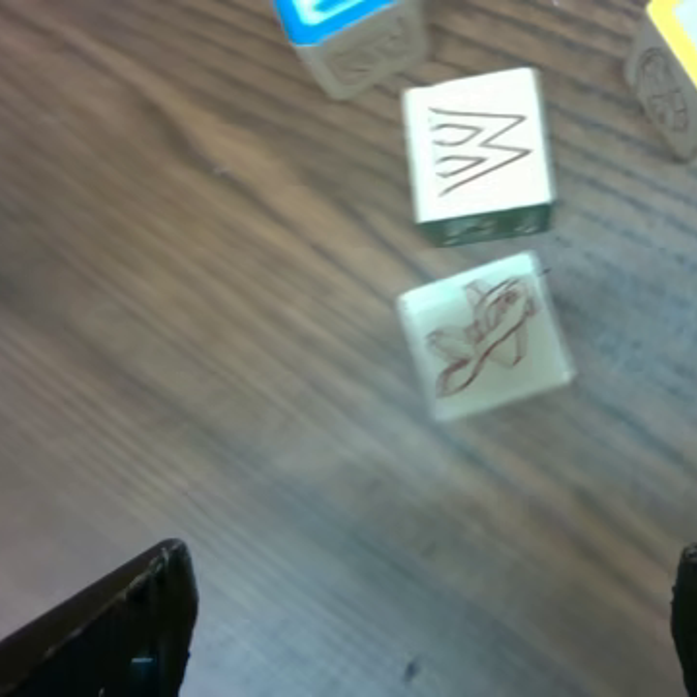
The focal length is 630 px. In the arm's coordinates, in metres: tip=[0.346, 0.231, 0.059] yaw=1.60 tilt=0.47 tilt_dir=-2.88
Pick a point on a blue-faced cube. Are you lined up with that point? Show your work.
Blue-faced cube: at (355, 37)
Where the gripper would land: (460, 489)
Offset right in the picture ≈ -0.023 m
Offset up in the picture ≈ 0.107 m
Picture right, in the arm's axes = (cos(yaw), sin(yaw)) = (cos(1.60), sin(1.60)) = (-0.029, 1.000)
Picture up, in the arm's axes = (-sin(yaw), cos(yaw)) = (-1.000, -0.029)
Move = offset right × picture right + offset up × picture up = -0.023 × (-0.029, 1.000) + 0.107 × (-1.000, -0.029) = (-0.106, -0.026) m
Goal = tip + move = (0.346, 0.231) + (-0.106, -0.026) = (0.240, 0.205) m
Distance to move = √((-0.106)² + (-0.026)²) = 0.109 m
Lined up (within 0.02 m)? 0.109 ≥ 0.02, so no
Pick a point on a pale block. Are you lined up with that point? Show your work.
Pale block: at (484, 339)
Where the gripper would land: (460, 489)
Offset right in the picture ≈ 0.007 m
Offset up in the picture ≈ 0.037 m
Picture right, in the arm's axes = (cos(yaw), sin(yaw)) = (cos(1.60), sin(1.60)) = (-0.029, 1.000)
Picture up, in the arm's axes = (-sin(yaw), cos(yaw)) = (-1.000, -0.029)
Move = offset right × picture right + offset up × picture up = 0.007 × (-0.029, 1.000) + 0.037 × (-1.000, -0.029) = (-0.037, 0.006) m
Goal = tip + move = (0.346, 0.231) + (-0.037, 0.006) = (0.309, 0.237) m
Distance to move = √((-0.037)² + 0.006²) = 0.037 m
Lined up (within 0.02 m)? 0.037 ≥ 0.02, so no
